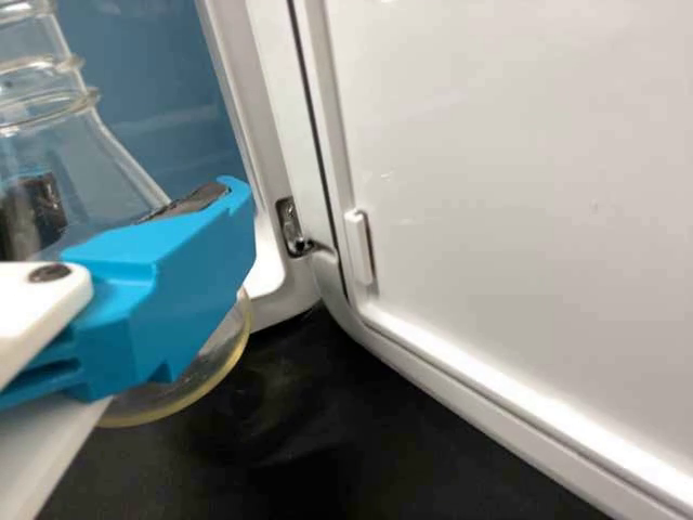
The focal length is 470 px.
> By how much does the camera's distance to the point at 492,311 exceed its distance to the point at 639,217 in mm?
Around 52 millimeters.
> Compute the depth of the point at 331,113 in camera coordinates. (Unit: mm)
Around 178 millimeters.
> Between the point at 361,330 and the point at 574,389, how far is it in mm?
Around 105 millimeters.
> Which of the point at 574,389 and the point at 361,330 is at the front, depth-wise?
The point at 574,389.
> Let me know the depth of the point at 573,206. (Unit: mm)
Around 124 millimeters.
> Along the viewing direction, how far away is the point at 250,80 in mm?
Around 202 millimeters.
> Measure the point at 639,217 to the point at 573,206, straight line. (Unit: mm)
Around 16 millimeters.
